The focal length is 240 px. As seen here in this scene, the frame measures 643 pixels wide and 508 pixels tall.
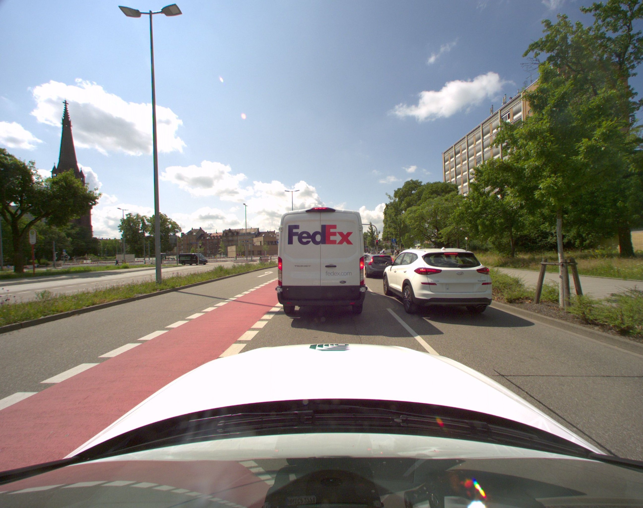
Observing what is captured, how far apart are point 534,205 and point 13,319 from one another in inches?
478

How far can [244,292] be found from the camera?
31.7ft

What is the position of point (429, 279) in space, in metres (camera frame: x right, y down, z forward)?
(2.47, 0.63, 5.74)

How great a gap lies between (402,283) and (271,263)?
2276 centimetres

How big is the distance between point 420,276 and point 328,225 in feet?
8.04

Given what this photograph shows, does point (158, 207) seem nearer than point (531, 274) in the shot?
Yes

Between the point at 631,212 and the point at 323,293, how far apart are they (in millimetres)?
17970

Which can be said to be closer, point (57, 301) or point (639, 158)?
point (639, 158)

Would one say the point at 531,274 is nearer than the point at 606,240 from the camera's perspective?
Yes

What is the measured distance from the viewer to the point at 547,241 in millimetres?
24927

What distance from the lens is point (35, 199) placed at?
70.3 feet

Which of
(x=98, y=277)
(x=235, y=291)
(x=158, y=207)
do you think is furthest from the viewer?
(x=98, y=277)

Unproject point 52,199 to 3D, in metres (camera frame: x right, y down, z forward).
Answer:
(-25.27, -4.83, 22.23)

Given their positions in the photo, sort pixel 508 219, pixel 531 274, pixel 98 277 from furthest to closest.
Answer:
pixel 98 277 → pixel 508 219 → pixel 531 274

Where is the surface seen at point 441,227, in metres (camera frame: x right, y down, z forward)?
(15.61, -3.37, 32.54)

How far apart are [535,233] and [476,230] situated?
14.6 m

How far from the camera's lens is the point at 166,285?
1026 cm

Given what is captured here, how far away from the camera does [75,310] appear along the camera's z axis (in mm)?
6279

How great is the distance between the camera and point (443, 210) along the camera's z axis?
1106 inches

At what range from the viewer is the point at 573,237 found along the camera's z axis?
23.2 meters

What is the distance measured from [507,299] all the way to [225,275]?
14.7 m

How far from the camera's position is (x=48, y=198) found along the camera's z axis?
864 inches

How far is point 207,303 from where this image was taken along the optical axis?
746cm
